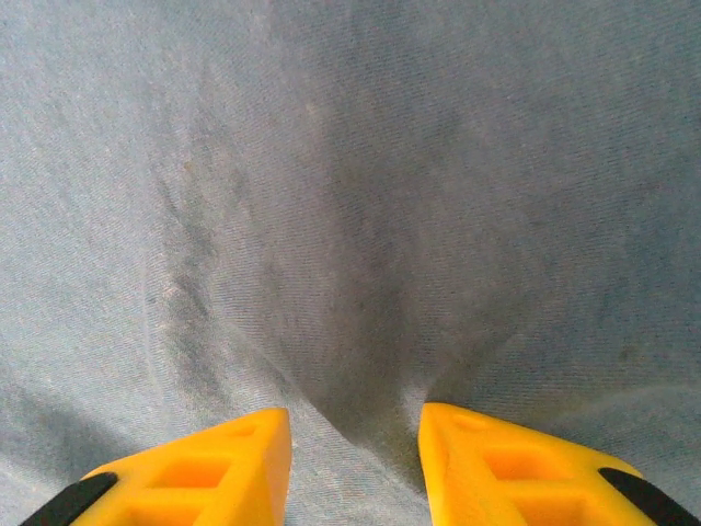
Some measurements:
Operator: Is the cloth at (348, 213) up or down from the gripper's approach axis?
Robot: up
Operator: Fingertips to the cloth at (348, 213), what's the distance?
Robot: 4.6 cm
